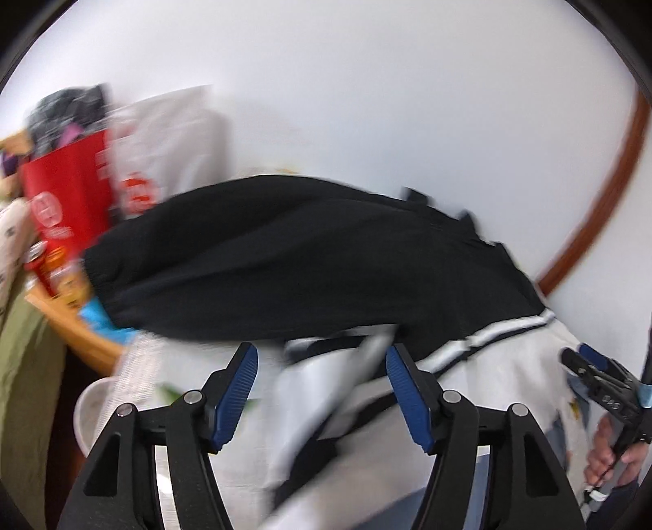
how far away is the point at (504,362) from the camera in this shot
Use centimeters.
28.0 centimeters

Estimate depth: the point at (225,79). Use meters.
0.334 meters

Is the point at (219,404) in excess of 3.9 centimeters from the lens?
Yes

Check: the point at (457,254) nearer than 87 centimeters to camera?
Yes

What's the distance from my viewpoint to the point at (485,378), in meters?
0.263 meters

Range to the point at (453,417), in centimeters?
6.0 centimeters

